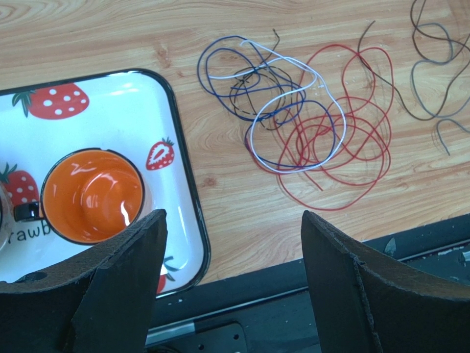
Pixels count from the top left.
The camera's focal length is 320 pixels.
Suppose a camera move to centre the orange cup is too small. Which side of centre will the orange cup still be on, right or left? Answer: Left.
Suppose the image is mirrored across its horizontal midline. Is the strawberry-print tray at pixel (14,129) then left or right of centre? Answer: Left.
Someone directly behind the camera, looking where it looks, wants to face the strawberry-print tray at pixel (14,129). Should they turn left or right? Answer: Left.
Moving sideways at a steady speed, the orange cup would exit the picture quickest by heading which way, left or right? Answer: Left.
